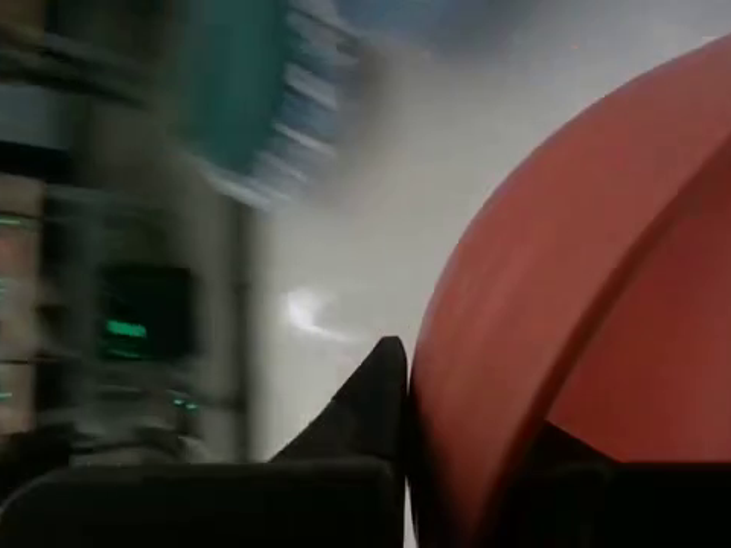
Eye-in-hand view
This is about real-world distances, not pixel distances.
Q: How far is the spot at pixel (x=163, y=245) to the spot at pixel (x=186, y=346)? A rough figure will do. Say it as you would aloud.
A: Sixty-eight centimetres
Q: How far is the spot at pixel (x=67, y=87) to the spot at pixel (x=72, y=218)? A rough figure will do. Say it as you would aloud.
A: Ninety-three centimetres
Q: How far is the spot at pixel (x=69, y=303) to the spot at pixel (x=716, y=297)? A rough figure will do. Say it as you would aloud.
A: Two hundred eighty-five centimetres
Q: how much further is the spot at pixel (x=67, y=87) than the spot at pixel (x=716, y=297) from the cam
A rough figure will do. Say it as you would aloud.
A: Two hundred sixty-four centimetres
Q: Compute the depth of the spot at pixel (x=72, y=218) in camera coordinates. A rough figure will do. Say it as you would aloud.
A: Two hundred thirty-five centimetres
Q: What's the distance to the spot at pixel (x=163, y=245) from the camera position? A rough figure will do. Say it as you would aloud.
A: Two hundred seventy-eight centimetres
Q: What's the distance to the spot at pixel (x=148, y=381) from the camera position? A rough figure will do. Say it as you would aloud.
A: Two hundred fifty-seven centimetres
